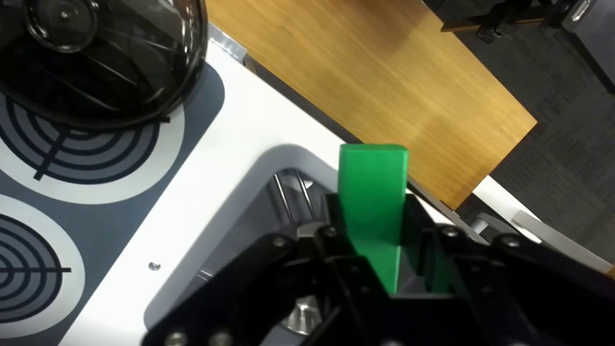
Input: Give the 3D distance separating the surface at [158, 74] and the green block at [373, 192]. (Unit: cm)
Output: 13.4
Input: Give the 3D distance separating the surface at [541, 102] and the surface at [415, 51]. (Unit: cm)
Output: 75.1
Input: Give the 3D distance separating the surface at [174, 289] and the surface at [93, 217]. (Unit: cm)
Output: 7.5
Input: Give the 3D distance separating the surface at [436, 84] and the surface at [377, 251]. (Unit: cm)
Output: 70.6
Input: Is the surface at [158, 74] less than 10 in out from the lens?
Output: Yes.
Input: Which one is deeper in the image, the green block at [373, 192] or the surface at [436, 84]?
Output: surface at [436, 84]
